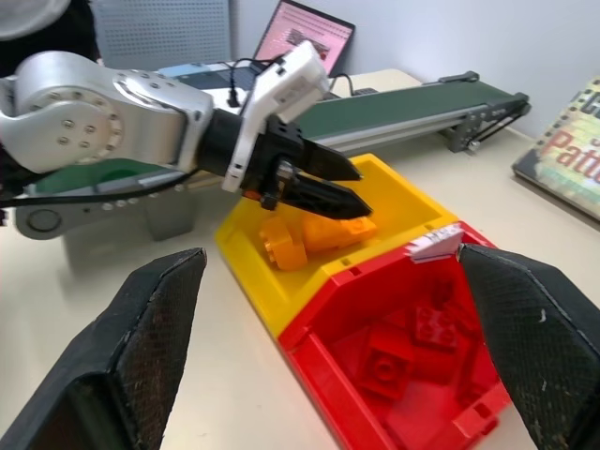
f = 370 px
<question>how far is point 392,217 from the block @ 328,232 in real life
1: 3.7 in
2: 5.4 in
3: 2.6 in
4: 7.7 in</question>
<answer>3: 2.6 in</answer>
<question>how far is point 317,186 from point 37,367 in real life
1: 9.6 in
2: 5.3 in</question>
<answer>1: 9.6 in</answer>
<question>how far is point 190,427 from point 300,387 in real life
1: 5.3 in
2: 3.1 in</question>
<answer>2: 3.1 in</answer>
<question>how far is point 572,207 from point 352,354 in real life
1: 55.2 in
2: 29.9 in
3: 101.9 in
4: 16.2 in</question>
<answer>4: 16.2 in</answer>
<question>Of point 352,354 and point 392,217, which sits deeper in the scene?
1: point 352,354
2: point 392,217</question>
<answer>2: point 392,217</answer>
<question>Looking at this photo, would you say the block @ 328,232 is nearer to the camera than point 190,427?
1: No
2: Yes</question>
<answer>1: No</answer>
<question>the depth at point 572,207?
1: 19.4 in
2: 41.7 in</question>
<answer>1: 19.4 in</answer>
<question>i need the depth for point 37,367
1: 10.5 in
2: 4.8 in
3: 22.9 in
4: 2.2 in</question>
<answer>1: 10.5 in</answer>
